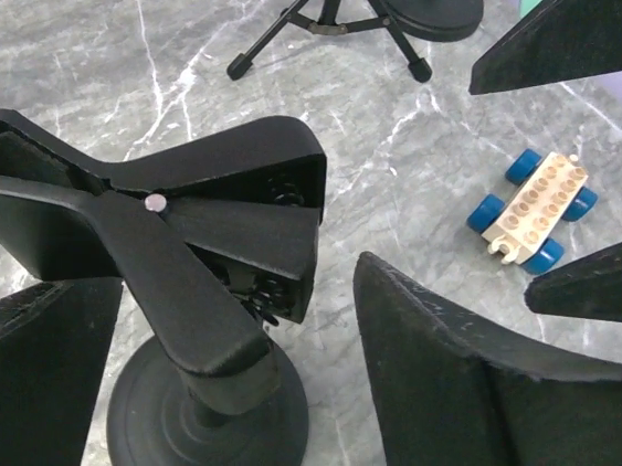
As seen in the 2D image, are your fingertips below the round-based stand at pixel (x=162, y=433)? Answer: no
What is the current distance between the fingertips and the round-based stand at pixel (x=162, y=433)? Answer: roughly 148 mm
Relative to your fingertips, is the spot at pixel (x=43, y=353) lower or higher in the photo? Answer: lower
